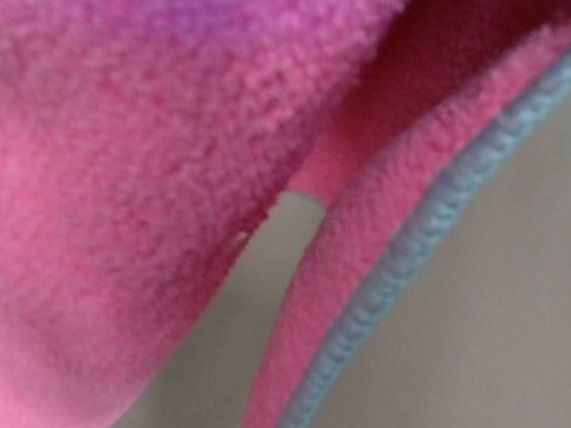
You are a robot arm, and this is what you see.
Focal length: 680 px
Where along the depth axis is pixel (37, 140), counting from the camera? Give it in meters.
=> I'd estimate 0.111 m.
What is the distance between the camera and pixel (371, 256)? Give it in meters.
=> It's roughly 0.088 m from the lens.
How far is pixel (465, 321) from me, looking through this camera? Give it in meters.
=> Depth: 0.485 m.
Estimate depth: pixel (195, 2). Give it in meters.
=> 0.086 m.
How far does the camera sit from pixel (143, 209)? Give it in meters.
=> That's 0.102 m.
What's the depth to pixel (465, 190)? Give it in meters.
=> It's about 0.084 m away.
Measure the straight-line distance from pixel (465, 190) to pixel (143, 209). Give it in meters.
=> Approximately 0.047 m.
